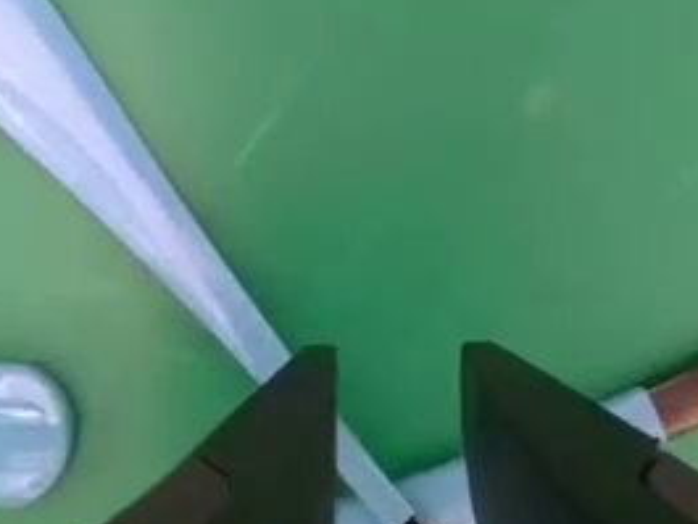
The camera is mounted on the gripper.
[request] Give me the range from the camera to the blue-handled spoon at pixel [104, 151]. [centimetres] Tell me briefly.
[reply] Roughly 13.3 cm from the viewpoint.
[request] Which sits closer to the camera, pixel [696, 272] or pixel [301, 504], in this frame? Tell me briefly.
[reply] Pretty sure it's pixel [301, 504].
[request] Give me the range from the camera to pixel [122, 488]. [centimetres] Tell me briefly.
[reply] 13.6 cm, roughly.
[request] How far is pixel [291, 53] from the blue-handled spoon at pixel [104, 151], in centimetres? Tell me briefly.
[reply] That's roughly 3.4 cm.
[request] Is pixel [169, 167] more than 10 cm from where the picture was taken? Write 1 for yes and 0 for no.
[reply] 1
